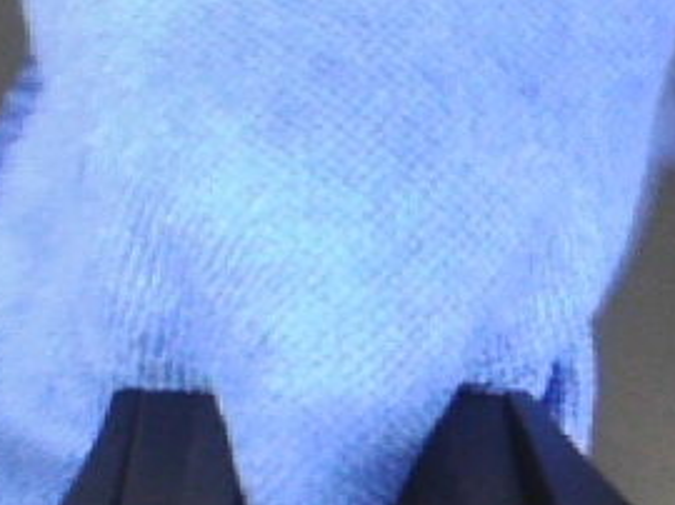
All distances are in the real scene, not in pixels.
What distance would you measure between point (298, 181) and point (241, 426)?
0.025 meters

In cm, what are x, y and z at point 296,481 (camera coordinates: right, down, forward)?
(-0.4, 1.9, 10.6)

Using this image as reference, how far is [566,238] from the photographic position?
0.130 meters

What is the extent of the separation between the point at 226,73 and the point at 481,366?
0.038m

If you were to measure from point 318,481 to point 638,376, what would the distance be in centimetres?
9.9

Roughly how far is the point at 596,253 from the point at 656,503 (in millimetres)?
70

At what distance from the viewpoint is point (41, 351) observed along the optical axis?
12.7cm

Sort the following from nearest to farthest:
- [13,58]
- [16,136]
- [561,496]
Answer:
1. [561,496]
2. [16,136]
3. [13,58]

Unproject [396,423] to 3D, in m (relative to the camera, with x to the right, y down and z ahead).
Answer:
(0.005, 0.015, 0.109)

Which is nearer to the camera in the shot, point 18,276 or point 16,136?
point 18,276

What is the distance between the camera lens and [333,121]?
0.398 ft

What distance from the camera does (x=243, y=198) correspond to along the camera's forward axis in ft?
0.388

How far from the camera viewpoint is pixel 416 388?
0.112 m

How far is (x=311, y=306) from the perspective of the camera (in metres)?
0.114

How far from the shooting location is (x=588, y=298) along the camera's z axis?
0.431ft

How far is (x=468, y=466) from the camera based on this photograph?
101mm

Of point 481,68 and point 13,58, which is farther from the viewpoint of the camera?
point 13,58

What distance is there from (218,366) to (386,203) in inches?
0.89

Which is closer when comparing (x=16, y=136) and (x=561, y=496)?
(x=561, y=496)

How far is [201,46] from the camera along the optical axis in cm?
12.3

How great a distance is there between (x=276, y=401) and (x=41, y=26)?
0.058m

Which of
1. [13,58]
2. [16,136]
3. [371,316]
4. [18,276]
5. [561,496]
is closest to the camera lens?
[561,496]

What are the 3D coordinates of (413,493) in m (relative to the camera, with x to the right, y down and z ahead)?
(0.006, 0.019, 0.100)
